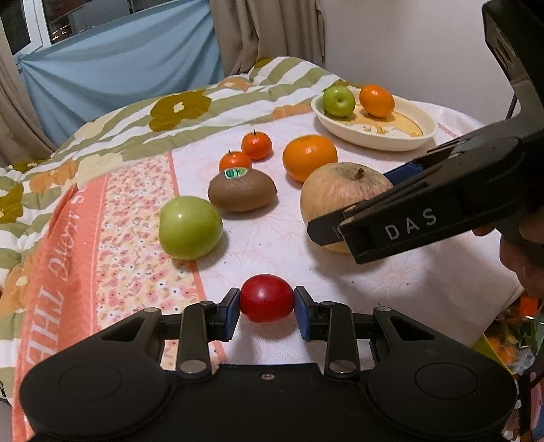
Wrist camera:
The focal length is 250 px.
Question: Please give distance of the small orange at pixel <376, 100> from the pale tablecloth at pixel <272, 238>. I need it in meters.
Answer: Just about 0.294 m.

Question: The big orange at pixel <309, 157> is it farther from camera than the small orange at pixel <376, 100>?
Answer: No.

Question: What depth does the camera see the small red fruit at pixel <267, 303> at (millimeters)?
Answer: Approximately 135 mm.

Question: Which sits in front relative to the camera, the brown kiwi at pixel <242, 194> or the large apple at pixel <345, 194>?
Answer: Should be the large apple.

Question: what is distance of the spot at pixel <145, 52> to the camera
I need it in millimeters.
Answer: The camera is 1023 mm from the spot at pixel <145, 52>.

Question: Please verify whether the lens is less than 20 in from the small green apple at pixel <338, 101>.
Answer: Yes.

